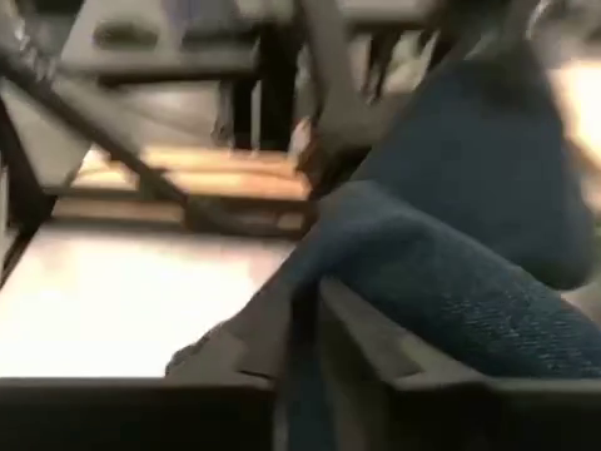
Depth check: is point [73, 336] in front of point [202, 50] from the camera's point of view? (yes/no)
yes

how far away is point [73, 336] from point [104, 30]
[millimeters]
609 millimetres

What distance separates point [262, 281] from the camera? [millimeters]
447 millimetres

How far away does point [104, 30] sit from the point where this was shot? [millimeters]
726 millimetres

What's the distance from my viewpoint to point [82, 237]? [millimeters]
465 millimetres

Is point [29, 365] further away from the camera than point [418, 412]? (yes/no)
yes

